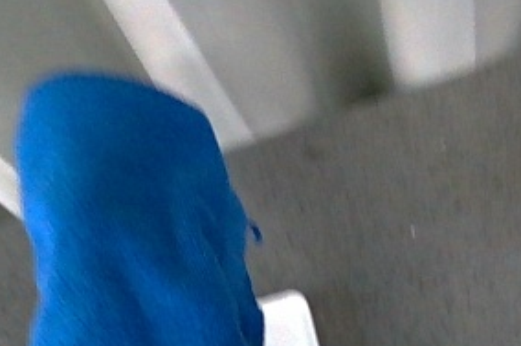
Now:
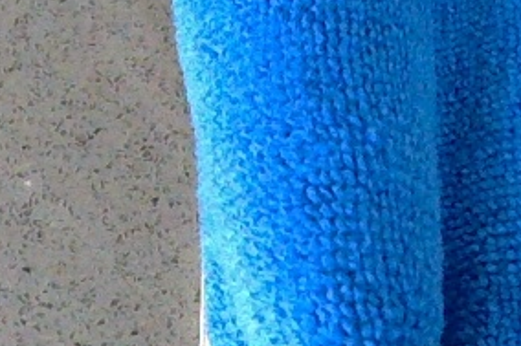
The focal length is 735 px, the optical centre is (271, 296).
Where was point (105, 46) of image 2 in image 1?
hidden
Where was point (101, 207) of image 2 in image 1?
out of view
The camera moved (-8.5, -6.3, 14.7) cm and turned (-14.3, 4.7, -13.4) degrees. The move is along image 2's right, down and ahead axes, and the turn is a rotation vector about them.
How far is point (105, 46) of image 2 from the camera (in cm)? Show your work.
Same point in image 1: hidden, so can't triangulate
Estimated depth ~ 31.2 cm
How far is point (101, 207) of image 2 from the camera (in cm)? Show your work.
Same point in image 1: out of view, so can't triangulate
Estimated depth ~ 29.3 cm
